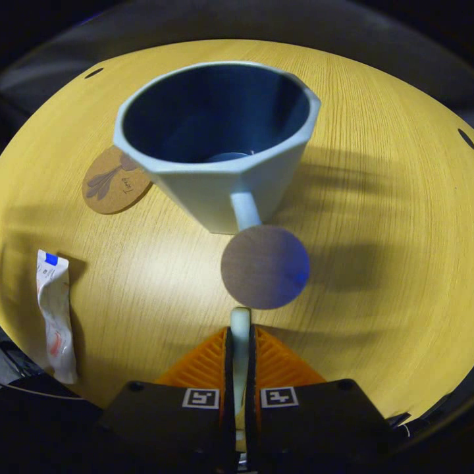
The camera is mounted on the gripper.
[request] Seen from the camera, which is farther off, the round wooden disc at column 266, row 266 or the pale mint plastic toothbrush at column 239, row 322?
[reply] It's the pale mint plastic toothbrush.
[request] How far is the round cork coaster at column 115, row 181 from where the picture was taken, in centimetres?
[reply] 14.6cm or so.
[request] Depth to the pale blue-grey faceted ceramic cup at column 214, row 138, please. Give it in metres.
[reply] Looks like 0.111m.
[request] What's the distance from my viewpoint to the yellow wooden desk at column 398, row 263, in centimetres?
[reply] Depth: 12.2cm.
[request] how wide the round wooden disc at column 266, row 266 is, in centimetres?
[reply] About 1.7cm.
